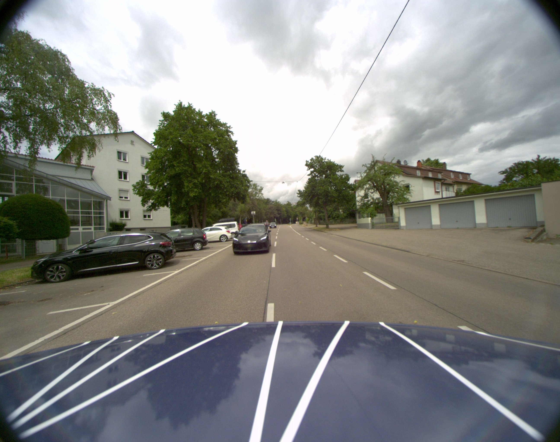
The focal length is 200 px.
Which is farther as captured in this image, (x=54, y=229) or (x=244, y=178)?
(x=244, y=178)

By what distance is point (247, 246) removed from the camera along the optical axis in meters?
9.34

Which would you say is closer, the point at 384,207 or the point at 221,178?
the point at 221,178

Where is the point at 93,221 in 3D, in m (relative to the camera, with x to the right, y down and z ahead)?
(-18.49, -0.13, 19.34)

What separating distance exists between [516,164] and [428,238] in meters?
26.9

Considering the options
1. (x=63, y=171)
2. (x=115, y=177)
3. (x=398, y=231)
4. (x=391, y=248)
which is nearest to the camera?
(x=391, y=248)

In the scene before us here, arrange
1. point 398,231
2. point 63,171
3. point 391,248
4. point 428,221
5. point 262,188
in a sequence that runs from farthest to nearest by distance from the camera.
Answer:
point 262,188, point 63,171, point 398,231, point 428,221, point 391,248

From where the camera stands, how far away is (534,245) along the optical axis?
27.5 feet

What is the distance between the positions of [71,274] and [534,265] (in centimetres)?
1444

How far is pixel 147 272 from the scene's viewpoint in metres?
7.13

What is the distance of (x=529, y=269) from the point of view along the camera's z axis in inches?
222

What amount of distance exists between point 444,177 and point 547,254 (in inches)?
1459

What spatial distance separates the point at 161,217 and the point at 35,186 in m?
14.1

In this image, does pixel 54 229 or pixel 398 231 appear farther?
pixel 398 231

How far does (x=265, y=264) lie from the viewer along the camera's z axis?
7894 mm

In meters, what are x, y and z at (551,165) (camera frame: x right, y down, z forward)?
(33.42, -7.13, 24.30)

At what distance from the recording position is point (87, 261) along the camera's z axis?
6.49 m

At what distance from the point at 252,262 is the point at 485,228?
1738 cm

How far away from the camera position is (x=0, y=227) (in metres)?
10.0

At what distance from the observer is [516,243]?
907cm

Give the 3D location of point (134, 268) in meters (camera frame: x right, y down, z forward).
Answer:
(-5.14, 1.57, 6.88)

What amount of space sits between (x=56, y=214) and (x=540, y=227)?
99.6 ft

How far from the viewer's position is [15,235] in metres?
10.5
